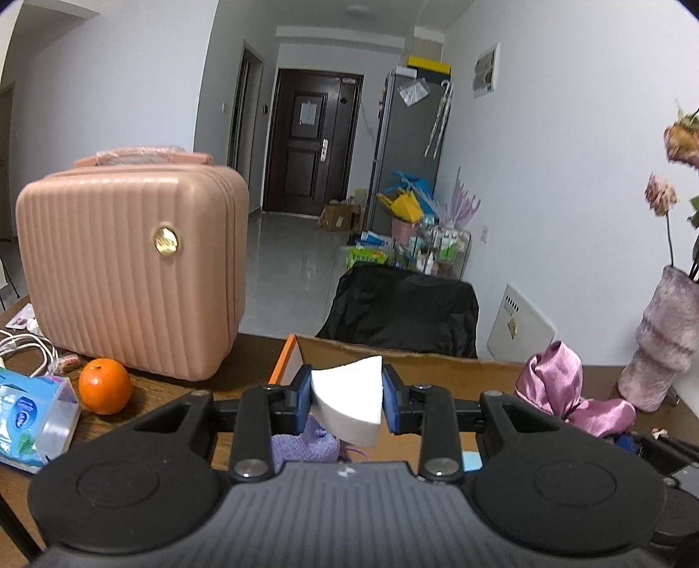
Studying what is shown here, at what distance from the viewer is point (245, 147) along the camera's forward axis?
3465 mm

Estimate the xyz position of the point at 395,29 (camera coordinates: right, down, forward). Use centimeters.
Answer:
(57.5, -321.4, 300.4)

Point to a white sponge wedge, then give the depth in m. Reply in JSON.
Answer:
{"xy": [350, 400], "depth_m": 0.123}

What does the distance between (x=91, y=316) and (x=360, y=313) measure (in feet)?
3.02

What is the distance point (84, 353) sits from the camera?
31.9 centimetres

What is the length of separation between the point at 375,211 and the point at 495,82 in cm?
158.8

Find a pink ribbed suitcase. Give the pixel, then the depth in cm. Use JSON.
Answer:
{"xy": [131, 271], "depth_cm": 27.5}

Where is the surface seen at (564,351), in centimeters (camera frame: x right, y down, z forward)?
(14.0, 3.8, 17.6)

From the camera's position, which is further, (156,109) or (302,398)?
(156,109)

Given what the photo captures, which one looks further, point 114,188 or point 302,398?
point 114,188

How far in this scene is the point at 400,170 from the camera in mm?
2698

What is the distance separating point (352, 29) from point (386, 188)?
2566mm

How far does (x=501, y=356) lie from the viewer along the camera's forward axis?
1325mm

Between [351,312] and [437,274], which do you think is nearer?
[351,312]

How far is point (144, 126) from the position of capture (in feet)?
6.66

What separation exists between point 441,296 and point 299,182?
3.84 metres

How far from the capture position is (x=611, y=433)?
0.438 feet

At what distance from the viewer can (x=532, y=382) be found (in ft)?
0.61

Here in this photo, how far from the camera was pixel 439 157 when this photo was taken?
2.63m
